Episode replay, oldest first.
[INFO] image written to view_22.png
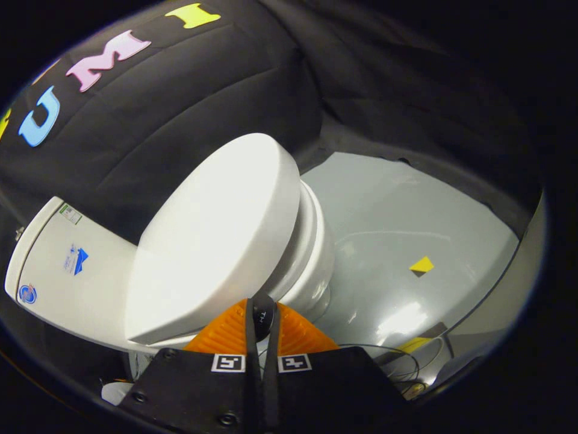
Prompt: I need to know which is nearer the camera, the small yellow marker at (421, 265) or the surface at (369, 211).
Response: The small yellow marker at (421, 265).

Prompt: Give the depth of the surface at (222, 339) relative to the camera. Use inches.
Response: 3.2 inches.

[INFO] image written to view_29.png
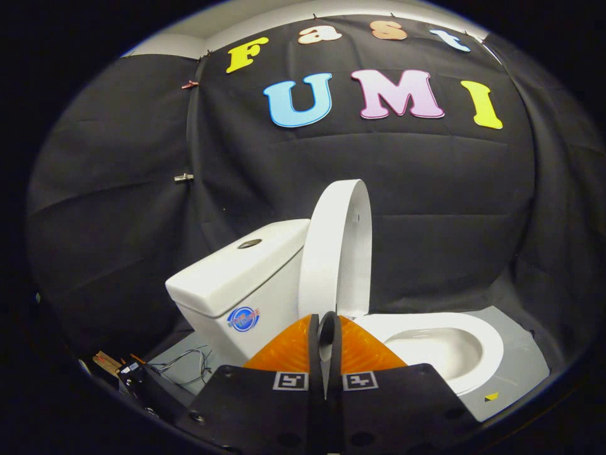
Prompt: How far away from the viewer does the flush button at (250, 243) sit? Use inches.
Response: 13.7 inches.

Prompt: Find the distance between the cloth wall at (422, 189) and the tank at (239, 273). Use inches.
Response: 27.4 inches.

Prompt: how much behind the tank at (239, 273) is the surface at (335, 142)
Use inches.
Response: 18.3 inches.

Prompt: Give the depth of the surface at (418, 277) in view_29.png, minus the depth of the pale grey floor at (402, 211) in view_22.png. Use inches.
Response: 9.8 inches.

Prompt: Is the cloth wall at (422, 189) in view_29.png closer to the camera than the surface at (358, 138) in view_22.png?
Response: Yes.

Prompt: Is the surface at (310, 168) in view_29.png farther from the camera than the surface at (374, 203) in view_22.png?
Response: Yes.

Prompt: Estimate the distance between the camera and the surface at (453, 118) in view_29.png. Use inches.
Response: 21.4 inches.

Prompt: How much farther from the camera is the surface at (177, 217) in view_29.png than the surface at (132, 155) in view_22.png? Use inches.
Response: 12.2 inches.

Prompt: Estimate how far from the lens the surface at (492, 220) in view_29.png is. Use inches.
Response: 23.6 inches.

